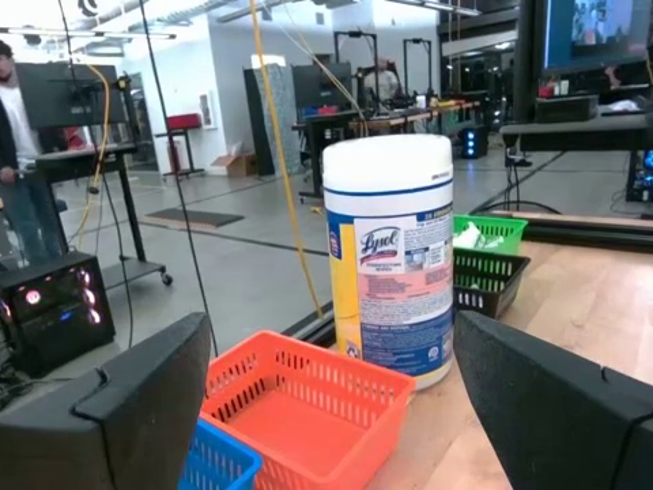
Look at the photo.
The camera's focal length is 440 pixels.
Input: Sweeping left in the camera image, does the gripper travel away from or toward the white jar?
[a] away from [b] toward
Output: a
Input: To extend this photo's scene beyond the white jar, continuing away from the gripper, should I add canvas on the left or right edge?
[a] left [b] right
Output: b
